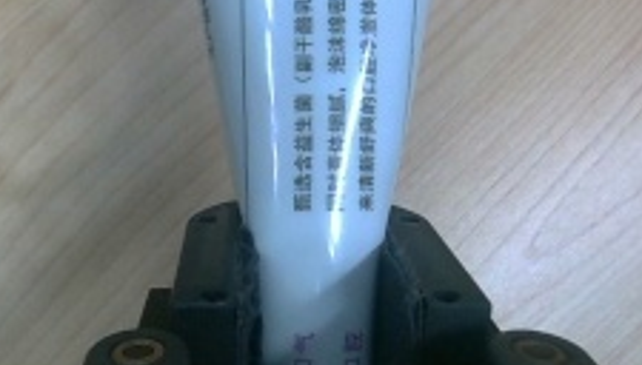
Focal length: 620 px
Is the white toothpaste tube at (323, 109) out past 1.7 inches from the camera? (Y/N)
Y
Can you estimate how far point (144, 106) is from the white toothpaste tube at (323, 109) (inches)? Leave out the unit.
3.4
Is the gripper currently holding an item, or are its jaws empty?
The gripper is currently holding an item between its jaws.
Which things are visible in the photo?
The photo shows a pale tube with printed Chinese text, a pair of black gripper jaws, and a wood-grain surface.
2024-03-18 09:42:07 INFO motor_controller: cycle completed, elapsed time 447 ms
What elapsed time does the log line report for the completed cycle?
The log line reports an elapsed time of 447 ms.
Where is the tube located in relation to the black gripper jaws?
The tube is between the two black gripper jaws.
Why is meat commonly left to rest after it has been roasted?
Meat is left to rest so that it retains more of its juices when it is carved.
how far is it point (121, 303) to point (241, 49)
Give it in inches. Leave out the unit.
3.6
